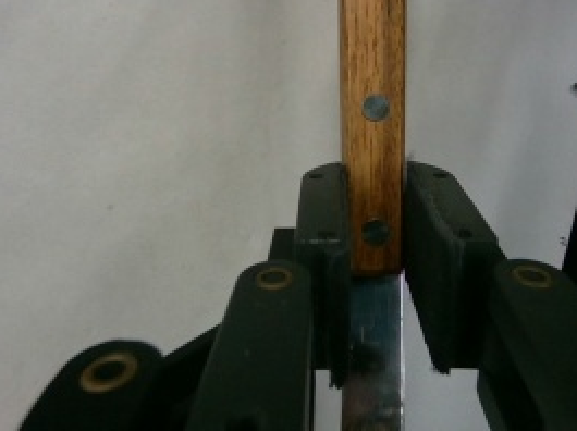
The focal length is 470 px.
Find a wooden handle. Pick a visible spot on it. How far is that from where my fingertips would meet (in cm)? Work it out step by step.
Where the fingertips would meet: at (375, 201), depth ~ 11.4 cm
Wooden handle: at (369, 109), depth ~ 8.8 cm
Ahead = object depth - fingertip depth = 8.8 - 11.4 = -2.6 cm
Right of the fingertips ~ -0.3 cm
Down from the fingertips ~ -1.9 cm
Straight-line distance = sqrt(ahead**2 + right**2 + down**2) = sqrt((-2.6)**2 + (-0.3)**2 + (-1.9)**2) = 3.2 cm
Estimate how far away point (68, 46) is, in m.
0.146
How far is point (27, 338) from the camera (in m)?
0.127
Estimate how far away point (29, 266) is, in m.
0.131
